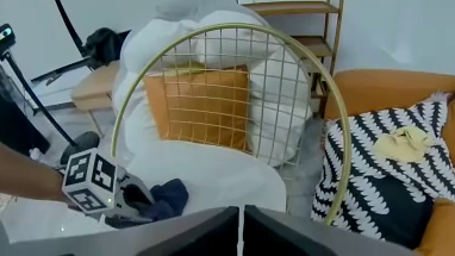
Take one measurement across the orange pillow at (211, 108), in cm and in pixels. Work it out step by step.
Real size ≈ 39.2 cm
Edge pixels: (150, 108), (248, 108)
Size in the image = 248 - 150 = 98 px
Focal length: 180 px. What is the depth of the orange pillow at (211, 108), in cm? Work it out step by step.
Depth = focal length × real size / size in the image = 180 × 39.2 / 98 = 72.0 cm
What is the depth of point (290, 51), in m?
0.59
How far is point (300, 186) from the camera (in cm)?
84.6
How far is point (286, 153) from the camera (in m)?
0.87
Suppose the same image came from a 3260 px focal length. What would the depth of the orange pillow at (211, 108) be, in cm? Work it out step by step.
Depth = focal length × real size / size in the image = 3260 × 39.2 / 98 = 1304.0 cm
